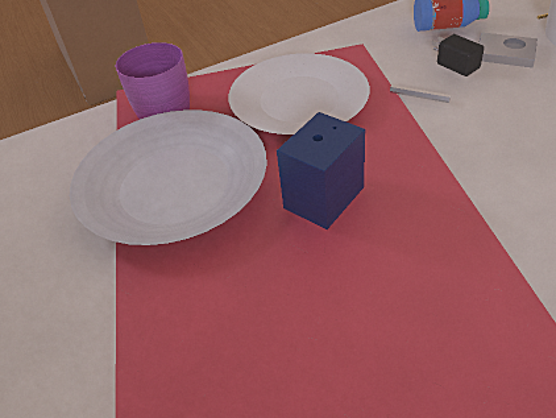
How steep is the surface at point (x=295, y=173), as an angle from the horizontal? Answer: 90°
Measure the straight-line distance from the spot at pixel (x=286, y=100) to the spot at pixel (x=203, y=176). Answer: 0.151 metres
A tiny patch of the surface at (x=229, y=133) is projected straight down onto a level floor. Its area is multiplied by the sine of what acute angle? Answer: 59°
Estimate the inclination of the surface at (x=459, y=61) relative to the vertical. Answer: 1°
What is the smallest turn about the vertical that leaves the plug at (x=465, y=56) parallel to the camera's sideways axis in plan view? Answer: 51°
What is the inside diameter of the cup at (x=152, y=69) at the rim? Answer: 0.074 metres
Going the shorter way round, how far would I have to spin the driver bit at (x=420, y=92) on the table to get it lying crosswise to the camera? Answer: 25°
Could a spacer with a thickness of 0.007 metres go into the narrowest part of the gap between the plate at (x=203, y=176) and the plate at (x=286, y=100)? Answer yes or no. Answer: yes
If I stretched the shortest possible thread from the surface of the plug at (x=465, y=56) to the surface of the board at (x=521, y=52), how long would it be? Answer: 0.010 metres
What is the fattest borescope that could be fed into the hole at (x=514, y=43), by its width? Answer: 0.027 metres
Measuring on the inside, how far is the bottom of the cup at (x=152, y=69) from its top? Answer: 0.068 metres
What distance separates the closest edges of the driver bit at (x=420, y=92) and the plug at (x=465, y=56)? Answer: 0.054 metres
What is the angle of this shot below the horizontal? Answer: 47°
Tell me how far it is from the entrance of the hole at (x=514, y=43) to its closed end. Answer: 0.006 metres
